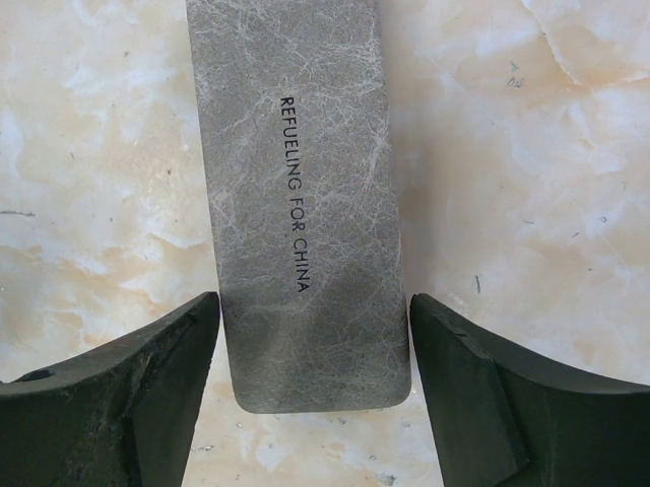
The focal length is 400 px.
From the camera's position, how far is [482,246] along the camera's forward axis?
16.5 cm

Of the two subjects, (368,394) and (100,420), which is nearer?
(100,420)

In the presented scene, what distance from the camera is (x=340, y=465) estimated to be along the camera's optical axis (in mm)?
179

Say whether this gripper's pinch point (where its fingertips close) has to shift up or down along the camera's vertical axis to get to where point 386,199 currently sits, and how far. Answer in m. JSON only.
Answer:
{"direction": "up", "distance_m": 0.036}

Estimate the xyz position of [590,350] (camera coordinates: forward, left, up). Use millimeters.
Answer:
(165, -111, -44)

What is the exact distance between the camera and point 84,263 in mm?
181

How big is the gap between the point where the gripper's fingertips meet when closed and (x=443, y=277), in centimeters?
5.7

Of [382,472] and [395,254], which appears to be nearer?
[395,254]

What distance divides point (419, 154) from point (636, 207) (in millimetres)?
89

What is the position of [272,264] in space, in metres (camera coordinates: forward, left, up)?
(0.137, 0.018, -0.006)

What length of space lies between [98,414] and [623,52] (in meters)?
0.207

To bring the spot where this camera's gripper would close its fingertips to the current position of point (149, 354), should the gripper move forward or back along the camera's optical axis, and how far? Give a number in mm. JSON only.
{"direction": "back", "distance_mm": 61}

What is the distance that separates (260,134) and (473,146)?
0.087 m

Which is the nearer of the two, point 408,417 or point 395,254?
point 395,254

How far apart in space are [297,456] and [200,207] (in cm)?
12.0

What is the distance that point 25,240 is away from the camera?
18.3cm

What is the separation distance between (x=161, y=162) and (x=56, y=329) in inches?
3.71

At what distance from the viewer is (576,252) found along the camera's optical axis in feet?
0.532

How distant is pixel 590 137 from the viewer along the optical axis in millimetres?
158

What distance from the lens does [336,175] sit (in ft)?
0.439

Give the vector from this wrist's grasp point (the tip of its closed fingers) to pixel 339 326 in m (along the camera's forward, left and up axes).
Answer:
(-0.013, -0.009, -0.007)

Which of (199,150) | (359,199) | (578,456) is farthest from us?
(199,150)

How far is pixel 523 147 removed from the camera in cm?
16.0

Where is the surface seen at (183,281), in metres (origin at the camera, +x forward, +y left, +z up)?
(0.178, 0.063, -0.016)

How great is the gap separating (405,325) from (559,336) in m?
0.077

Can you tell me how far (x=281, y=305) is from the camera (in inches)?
5.42

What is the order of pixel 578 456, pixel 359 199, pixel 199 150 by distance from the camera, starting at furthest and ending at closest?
pixel 199 150
pixel 359 199
pixel 578 456
